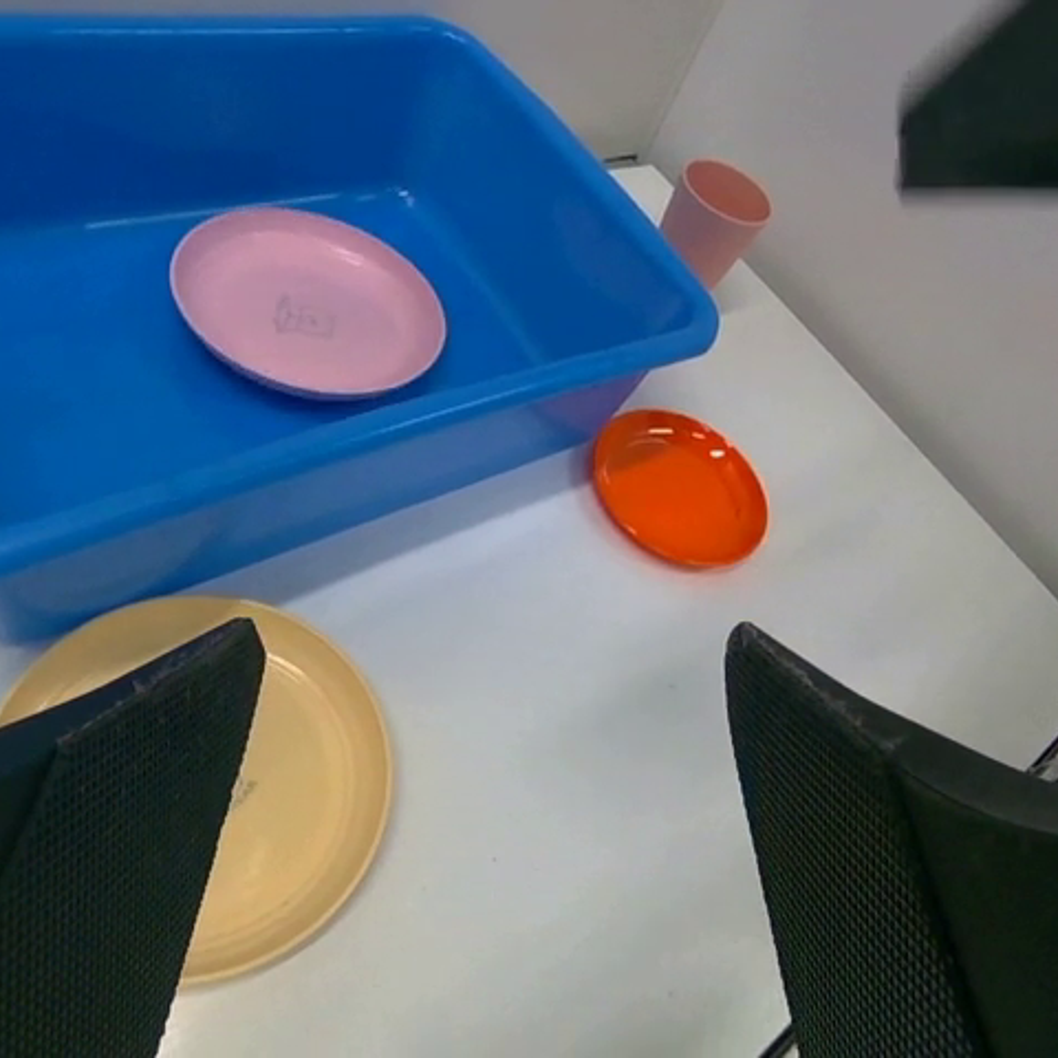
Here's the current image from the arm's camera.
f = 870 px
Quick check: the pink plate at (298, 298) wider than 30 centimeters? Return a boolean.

False

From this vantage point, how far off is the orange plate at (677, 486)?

Roughly 69.7 centimeters.

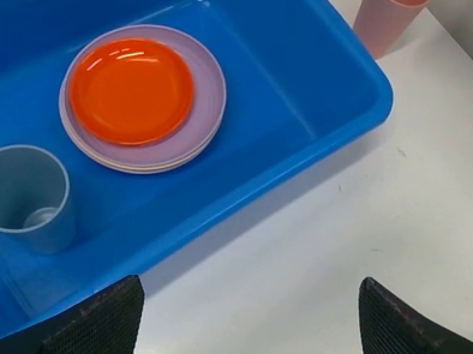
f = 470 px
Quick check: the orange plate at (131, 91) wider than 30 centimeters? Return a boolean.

False

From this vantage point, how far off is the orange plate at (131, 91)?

Roughly 59.6 centimeters.

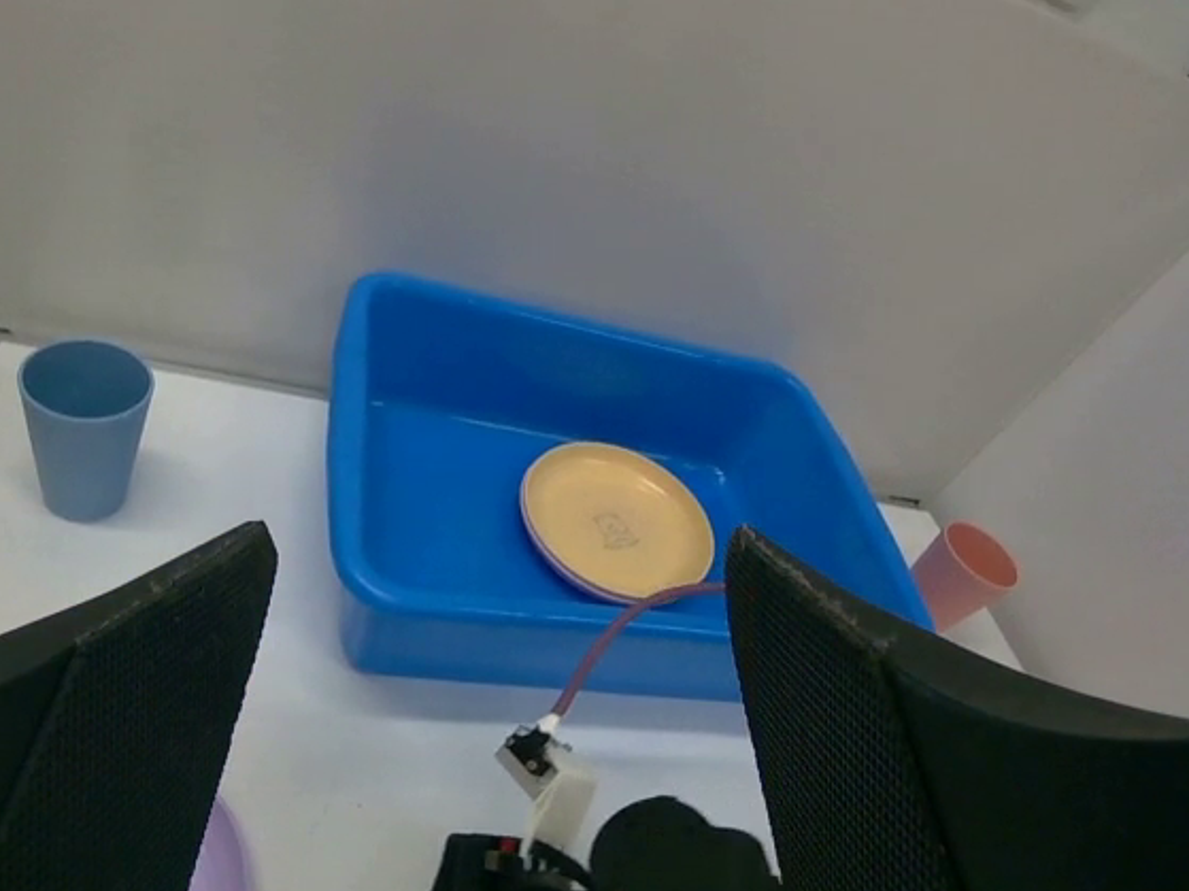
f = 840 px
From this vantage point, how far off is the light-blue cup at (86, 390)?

Roughly 63.9 centimeters.

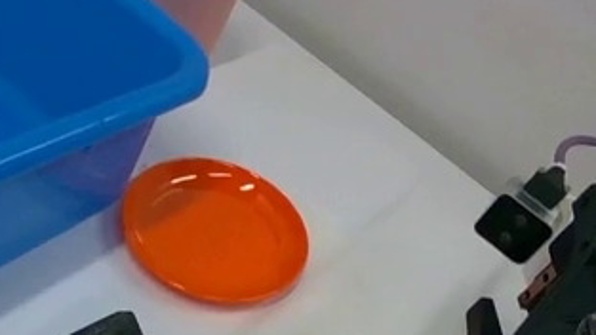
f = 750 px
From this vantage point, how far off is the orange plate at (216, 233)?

Roughly 60.8 centimeters.

